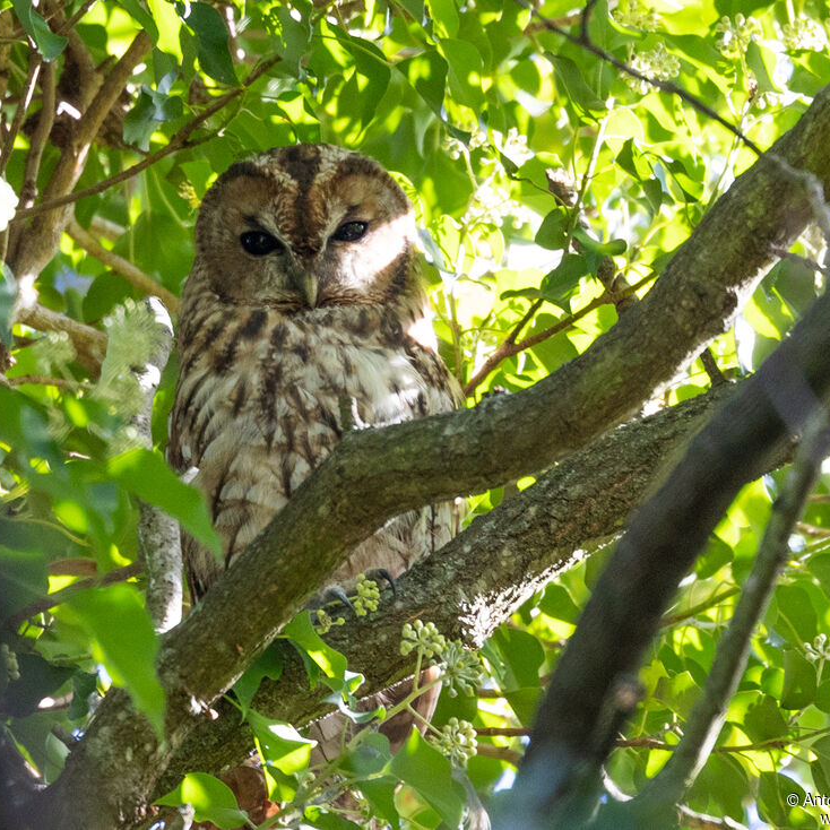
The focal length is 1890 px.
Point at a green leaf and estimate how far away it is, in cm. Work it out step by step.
Position in the image: (123, 642)
Opposite edges: (94, 588), (163, 725)
Span in pixels = sqrt((163 - 94)**2 + (725 - 588)**2) = 153 px
Actual span ~ 7.5 cm
Depth = focal length * actual span / span in pixels = 1890 * 7.5 / 153 = 92.6 cm
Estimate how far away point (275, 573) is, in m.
1.272
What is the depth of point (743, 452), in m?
0.843
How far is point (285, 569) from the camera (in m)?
1.270
